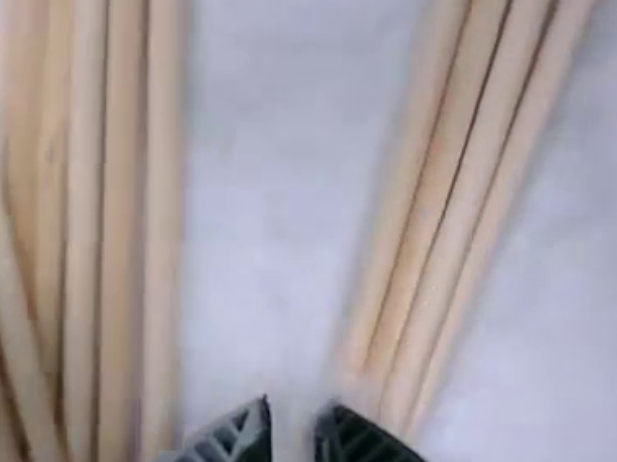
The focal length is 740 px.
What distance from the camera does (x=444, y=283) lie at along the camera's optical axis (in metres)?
0.131

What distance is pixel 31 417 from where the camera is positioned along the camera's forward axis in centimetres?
14.2

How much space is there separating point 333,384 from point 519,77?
0.064 m

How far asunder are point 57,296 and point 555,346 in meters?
0.092

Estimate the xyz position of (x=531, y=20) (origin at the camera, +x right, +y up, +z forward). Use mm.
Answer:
(34, 32, 119)

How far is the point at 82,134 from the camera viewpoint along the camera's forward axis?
0.419 feet

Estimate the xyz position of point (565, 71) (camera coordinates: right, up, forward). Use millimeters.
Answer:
(41, 25, 121)

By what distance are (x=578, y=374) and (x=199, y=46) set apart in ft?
0.290

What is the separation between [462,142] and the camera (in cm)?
12.5

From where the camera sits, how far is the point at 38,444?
14.3 centimetres

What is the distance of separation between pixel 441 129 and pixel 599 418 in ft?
0.203

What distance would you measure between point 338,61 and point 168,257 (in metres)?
0.045

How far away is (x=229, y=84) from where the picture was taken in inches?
4.98

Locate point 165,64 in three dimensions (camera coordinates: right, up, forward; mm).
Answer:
(-23, 27, 124)

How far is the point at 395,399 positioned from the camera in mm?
138

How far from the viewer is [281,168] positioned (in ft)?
0.426

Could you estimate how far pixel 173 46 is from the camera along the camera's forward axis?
123 millimetres

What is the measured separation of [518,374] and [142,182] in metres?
0.076
